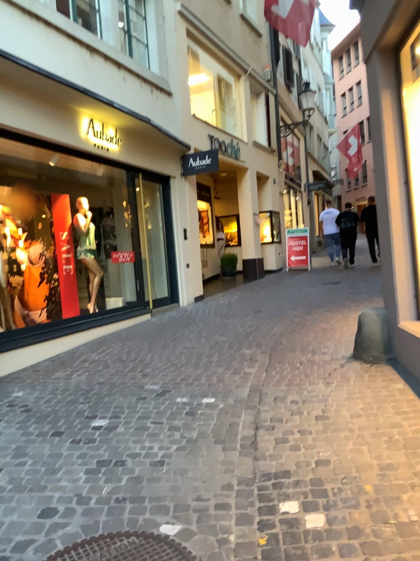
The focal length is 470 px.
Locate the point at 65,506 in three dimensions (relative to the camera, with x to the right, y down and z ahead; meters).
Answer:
(-0.70, 1.13, 2.28)

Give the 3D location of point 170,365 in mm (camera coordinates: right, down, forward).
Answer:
(-385, 916, 4672)

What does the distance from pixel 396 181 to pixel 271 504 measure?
2699 mm

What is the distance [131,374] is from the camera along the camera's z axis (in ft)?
14.6

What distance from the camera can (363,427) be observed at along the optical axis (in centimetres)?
292

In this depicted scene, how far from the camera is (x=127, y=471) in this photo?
2.60 m

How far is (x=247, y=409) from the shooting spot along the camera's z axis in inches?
134

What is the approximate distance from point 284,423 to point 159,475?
971mm

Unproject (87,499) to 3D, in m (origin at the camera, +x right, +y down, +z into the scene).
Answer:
(-0.61, 1.12, 2.33)

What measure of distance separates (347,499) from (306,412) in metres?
1.09

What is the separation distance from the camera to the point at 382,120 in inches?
151

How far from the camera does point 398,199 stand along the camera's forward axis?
3770mm

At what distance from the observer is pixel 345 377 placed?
3.88 metres

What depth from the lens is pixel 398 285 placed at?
151 inches

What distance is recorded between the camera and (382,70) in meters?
3.76

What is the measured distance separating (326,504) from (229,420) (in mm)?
1145

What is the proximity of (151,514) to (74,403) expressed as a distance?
5.63 ft
